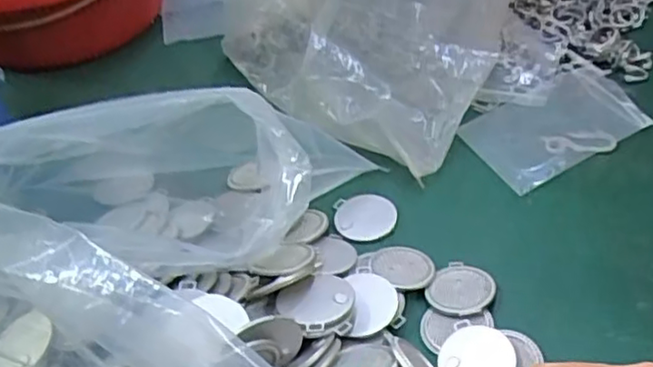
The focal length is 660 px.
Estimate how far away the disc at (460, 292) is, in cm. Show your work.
Endpoints: (424, 290), (496, 290)
Physical span ≈ 4.3 cm
Span in the image = 496 - 424 = 72 px
Distance = focal length · physical span / span in the image = 660 · 4.3 / 72 = 39.4 cm
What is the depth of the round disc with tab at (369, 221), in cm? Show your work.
Endpoints: (333, 217), (397, 217)
Physical span ≈ 4.3 cm
Span in the image = 397 - 333 = 64 px
Distance = focal length · physical span / span in the image = 660 · 4.3 / 64 = 44.3 cm
